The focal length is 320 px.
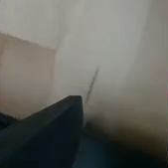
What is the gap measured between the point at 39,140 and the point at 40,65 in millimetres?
127

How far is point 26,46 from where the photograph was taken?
203mm

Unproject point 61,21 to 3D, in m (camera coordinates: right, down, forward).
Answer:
(-0.012, -0.036, 0.187)

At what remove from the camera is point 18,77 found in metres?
0.216

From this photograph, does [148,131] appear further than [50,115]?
Yes

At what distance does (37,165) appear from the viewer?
8.2 centimetres

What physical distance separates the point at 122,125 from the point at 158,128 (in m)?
0.023

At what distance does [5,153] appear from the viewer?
2.82 inches

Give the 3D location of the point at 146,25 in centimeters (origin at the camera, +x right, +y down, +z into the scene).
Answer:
(3.3, -3.1, 16.8)

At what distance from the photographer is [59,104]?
101 mm

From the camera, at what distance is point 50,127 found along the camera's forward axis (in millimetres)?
86

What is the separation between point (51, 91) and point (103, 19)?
6.2cm

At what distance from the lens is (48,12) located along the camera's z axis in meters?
0.187

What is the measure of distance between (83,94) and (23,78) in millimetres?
40

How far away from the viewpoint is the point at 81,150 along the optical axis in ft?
0.634

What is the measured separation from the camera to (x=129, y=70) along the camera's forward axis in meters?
0.184

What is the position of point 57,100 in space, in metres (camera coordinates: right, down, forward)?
(-0.016, 0.010, 0.213)

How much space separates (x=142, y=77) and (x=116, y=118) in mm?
35

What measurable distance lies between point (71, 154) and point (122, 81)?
0.305ft

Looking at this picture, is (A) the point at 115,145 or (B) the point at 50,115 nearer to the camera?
(B) the point at 50,115
